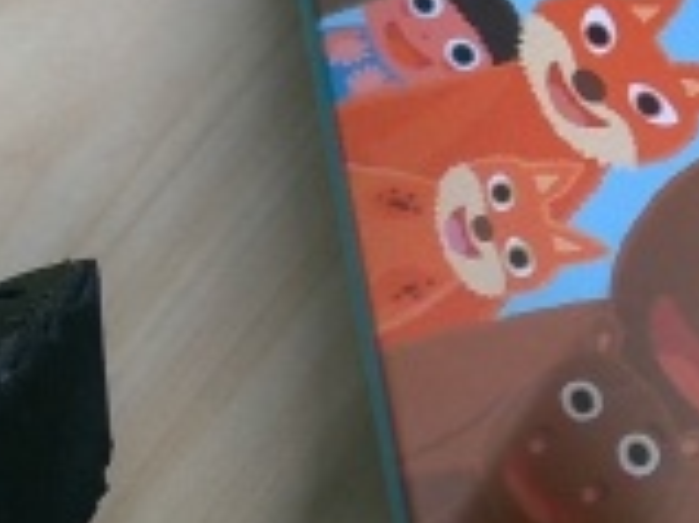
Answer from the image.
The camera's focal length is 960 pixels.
- Determine the additional camera distance of the spot at pixel (x=679, y=177) over the spot at pixel (x=613, y=520).
- 33 mm
- Determine the additional camera distance of the spot at pixel (x=226, y=226) over the spot at pixel (x=666, y=94).
- 23 mm
- Say the depth of the spot at pixel (x=164, y=301).
- 158 mm
